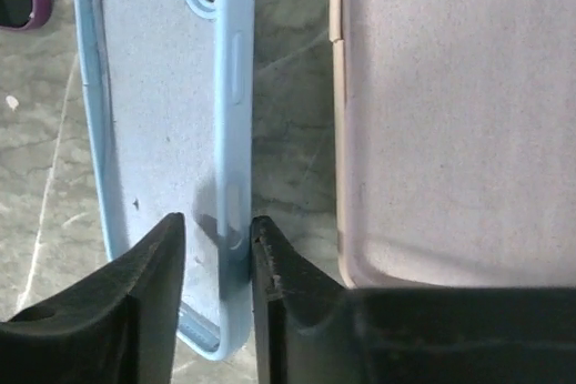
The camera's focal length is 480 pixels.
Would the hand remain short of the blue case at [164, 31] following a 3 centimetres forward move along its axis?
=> yes
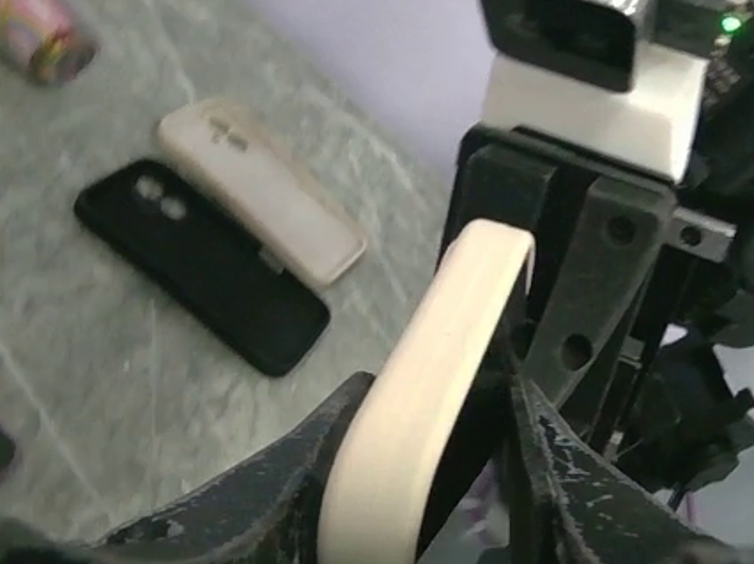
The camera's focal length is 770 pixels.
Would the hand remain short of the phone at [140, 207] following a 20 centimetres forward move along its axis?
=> yes
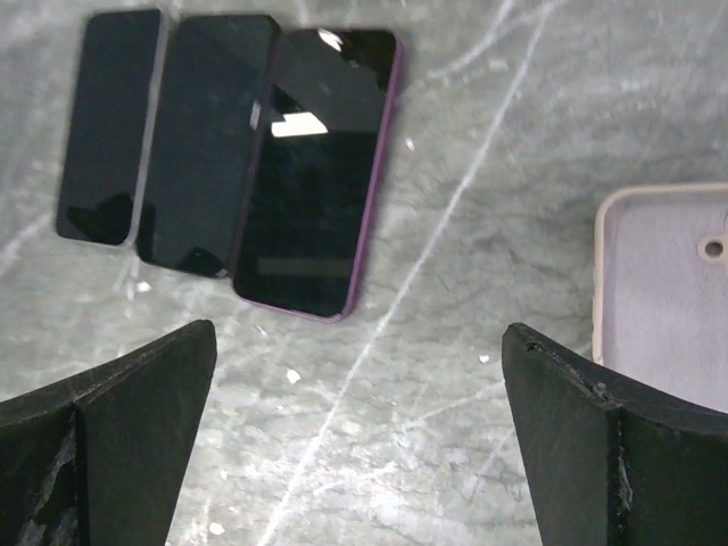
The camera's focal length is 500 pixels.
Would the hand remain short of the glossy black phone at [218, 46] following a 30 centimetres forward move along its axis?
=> no
